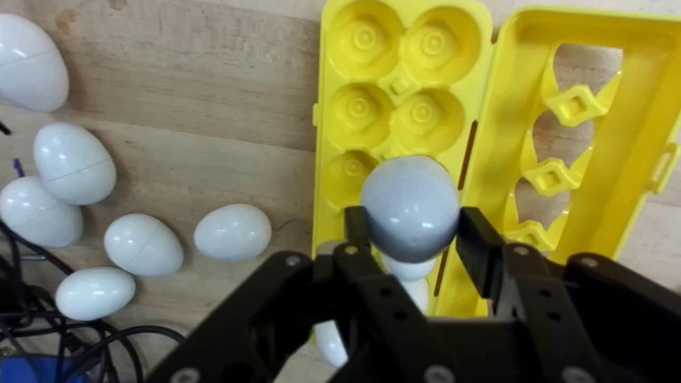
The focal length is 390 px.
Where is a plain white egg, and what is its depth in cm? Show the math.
Position in the image: (232, 233)
Opposite edges: (194, 232), (271, 232)
Span in the image = 271 - 194 = 77 px
True span ~ 5.8 cm
Distance = focal length * true span / span in the image = 390 * 5.8 / 77 = 29.4 cm
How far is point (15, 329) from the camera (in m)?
0.372
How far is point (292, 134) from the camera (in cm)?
29.6
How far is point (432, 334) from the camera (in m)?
0.080
